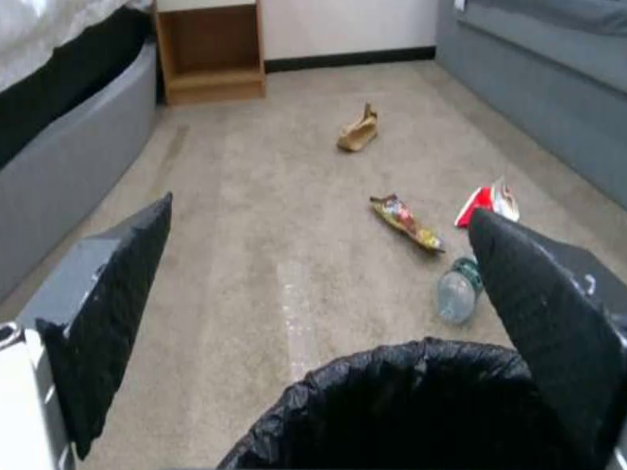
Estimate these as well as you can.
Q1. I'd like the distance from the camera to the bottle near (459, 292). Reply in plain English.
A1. It's 0.624 metres away.

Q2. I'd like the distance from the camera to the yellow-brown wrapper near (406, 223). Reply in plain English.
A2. It's 0.863 metres away.

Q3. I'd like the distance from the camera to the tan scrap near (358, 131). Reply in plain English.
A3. It's 1.173 metres away.

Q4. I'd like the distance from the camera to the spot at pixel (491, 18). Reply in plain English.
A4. It's 1.309 metres away.

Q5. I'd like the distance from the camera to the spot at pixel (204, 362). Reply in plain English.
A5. It's 0.603 metres away.

